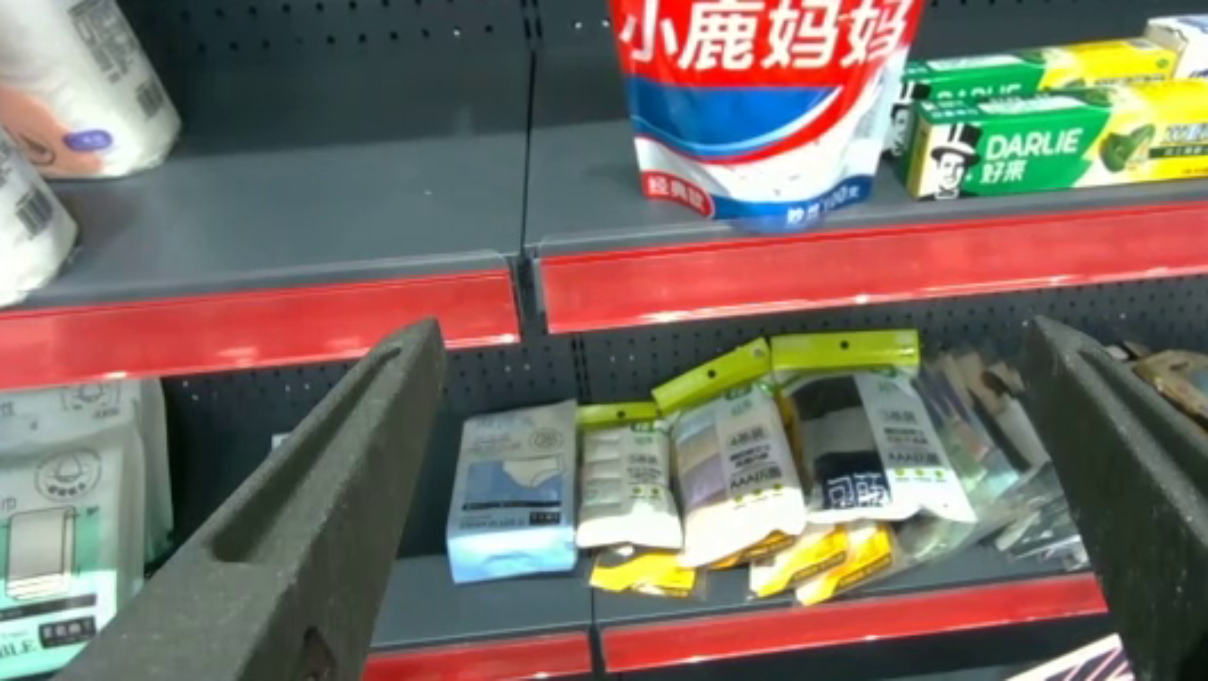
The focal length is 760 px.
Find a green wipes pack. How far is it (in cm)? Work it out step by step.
Location: (42, 474)
Endpoints: (43, 419), (43, 670)
Apparent span = 670 - 419 = 251 px
Actual span ~ 22.6 cm
Depth = focal length * actual span / apparent span = 760 * 22.6 / 251 = 68.4 cm
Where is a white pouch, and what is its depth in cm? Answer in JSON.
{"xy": [5, 220], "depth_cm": 36.0}
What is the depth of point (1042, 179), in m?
0.400
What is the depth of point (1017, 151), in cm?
38.7
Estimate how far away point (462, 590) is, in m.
0.711
